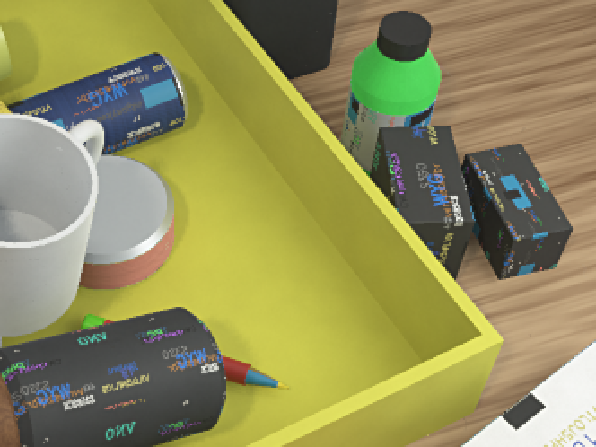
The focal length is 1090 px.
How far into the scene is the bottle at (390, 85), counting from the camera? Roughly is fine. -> Close to 654 millimeters.
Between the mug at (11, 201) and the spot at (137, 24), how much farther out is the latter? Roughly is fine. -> My estimate is 199 millimeters.
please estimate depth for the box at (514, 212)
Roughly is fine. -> 662 millimeters from the camera.
